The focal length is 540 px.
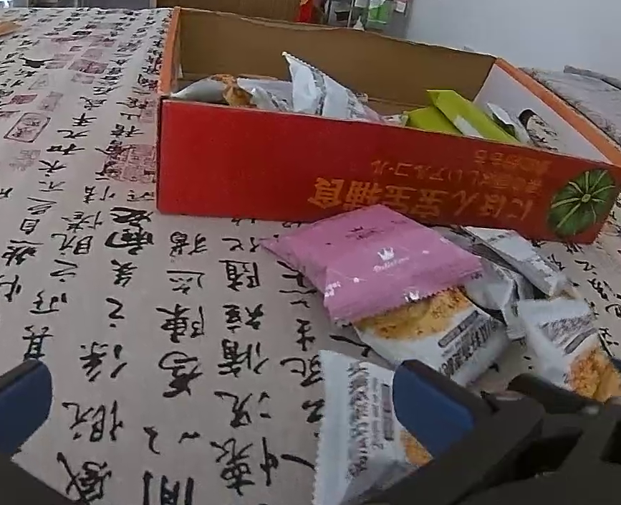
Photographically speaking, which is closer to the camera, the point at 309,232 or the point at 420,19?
the point at 309,232

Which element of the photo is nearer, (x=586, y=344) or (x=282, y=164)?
(x=586, y=344)

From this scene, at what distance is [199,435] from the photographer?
191 millimetres

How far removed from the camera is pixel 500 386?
0.798ft

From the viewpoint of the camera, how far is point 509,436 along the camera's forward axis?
8.2cm

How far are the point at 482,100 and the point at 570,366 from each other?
0.385 metres

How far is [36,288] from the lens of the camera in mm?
228

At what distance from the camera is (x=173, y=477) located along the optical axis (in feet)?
0.569

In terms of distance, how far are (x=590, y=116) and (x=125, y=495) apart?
75.2 cm

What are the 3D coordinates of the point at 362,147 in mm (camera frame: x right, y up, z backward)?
(29, 56, -287)

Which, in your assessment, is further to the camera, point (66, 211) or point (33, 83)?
point (33, 83)

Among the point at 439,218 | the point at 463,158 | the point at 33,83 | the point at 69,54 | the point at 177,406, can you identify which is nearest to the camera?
the point at 177,406

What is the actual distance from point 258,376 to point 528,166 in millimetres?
213

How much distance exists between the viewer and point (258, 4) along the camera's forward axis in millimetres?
1210

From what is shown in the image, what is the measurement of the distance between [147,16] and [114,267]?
0.522 meters

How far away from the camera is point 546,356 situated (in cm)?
20.3

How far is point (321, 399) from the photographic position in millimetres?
217

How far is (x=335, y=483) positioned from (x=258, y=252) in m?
0.149

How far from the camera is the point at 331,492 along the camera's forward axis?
0.163m

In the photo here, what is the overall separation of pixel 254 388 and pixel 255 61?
0.345 m

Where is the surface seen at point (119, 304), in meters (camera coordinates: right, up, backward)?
(-0.087, -0.024, -0.234)

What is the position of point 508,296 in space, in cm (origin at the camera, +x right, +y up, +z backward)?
(9.7, -2.2, -24.9)

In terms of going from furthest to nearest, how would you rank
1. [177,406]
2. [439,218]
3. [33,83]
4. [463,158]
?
[33,83]
[439,218]
[463,158]
[177,406]
